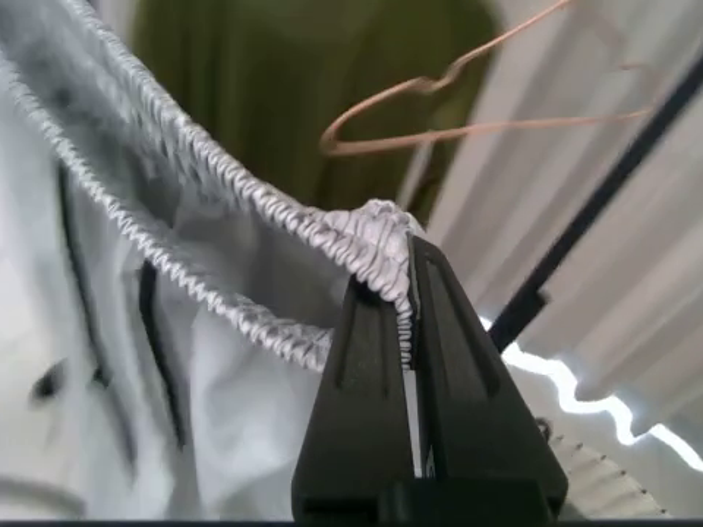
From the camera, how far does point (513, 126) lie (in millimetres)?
1122

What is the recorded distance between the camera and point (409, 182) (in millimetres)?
715

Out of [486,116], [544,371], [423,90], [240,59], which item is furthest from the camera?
[544,371]

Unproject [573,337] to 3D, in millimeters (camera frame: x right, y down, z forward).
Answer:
(670, 223, 1426)

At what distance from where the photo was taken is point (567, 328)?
1.413 meters

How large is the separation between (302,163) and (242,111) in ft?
0.353

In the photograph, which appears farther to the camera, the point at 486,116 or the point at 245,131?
the point at 486,116

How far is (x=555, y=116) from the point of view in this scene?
3.533ft

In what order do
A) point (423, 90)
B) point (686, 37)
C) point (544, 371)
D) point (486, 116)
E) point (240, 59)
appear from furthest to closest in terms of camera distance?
point (544, 371) > point (486, 116) > point (686, 37) > point (423, 90) > point (240, 59)

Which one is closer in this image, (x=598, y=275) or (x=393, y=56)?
(x=393, y=56)

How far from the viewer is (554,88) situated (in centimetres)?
104.6

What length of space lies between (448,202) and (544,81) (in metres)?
0.384

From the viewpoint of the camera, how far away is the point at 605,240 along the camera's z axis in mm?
1212

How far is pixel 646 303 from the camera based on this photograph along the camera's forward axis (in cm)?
124.5

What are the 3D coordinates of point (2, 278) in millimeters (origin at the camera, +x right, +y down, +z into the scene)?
(-903, 40, 1225)

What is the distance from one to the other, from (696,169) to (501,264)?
1.655 feet

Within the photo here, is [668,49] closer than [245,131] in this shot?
No

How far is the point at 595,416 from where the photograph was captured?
4.768 feet

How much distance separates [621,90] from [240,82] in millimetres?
867

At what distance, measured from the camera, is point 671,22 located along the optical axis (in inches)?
35.30

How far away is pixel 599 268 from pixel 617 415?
0.528 metres

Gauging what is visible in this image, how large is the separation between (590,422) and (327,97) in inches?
52.90

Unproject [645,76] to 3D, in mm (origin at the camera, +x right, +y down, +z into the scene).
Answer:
(606, -386, 965)
